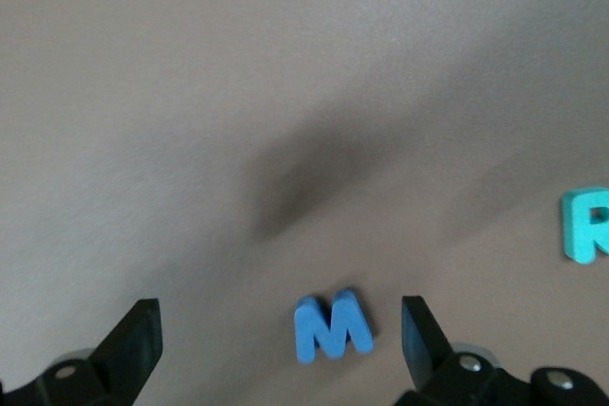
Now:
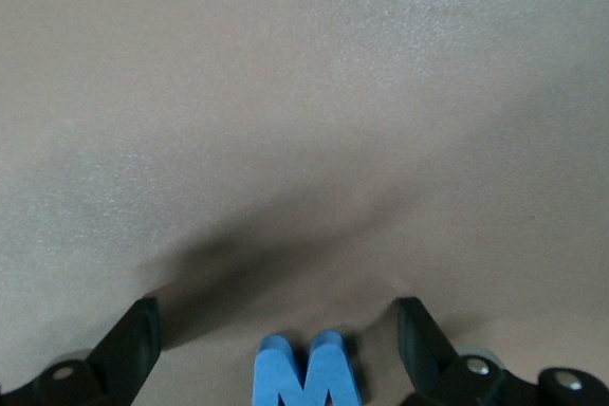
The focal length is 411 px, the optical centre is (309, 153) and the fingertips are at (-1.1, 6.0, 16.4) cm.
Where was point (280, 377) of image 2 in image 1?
[313, 323]
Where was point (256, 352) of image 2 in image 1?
[294, 309]
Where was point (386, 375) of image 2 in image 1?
[388, 316]
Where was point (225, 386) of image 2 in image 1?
[275, 335]
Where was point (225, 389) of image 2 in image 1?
[276, 337]
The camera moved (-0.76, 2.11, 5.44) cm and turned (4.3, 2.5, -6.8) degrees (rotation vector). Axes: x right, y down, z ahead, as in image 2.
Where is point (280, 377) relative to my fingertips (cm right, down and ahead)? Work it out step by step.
In image 1: (313, 323)
Lens distortion: small
With the camera's turn undone = (313, 323) rotated by (-4.3, -2.5, 6.8) degrees = (272, 359)
Shift in y = 359 - 377 = -18 px
Pixels from centre = 359 - 153 = 206 px
Depth = (focal length · move down - pixels from centre · move ahead) / shift = (411 · 2.11 - 206 · 5.44) / (-18) = (867.21 - 1120.64) / (-18) = -253.43 / (-18) = 14.1 cm
Right of the camera = (x - centre x) · depth / focal length = (280 - 309) · 14.1 / 411 = -1.0 cm
Down from the camera = (y - centre y) · depth / focal length = (377 - 153) · 14.1 / 411 = 7.7 cm
Offset = (right, down, depth) - fingertips = (-1.0, 7.7, 14.1) - (-1.1, 6.0, 16.4) = (0.1, 1.7, -2.3) cm
Would closing now pinch that exact spot? maybe
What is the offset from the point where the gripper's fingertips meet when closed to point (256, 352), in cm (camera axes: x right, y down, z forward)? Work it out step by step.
In image 1: (294, 309)
Lens distortion: small, but the point shifts too little to triangulate reliably
Depth ≈ 14.4 cm
Right of the camera = (x - centre x) · depth / focal length = (256 - 309) · 14.4 / 411 = -1.9 cm
Down from the camera = (y - centre y) · depth / focal length = (352 - 153) · 14.4 / 411 = 7.0 cm
Offset = (right, down, depth) - fingertips = (-1.9, 7.0, 14.4) - (-1.1, 6.0, 16.4) = (-0.8, 1.0, -2.0) cm
Would closing now pinch that exact spot? yes
